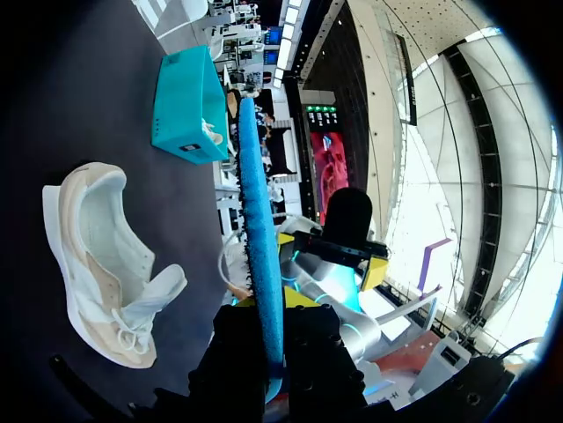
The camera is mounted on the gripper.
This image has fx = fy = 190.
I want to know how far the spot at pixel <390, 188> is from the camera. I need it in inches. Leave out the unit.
202.5
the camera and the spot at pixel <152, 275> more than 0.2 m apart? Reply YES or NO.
YES.
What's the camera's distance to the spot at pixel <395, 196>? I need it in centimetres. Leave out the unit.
494.5
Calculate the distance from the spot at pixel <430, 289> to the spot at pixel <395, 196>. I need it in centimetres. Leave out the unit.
390.2
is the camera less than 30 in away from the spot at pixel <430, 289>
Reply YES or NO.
NO.
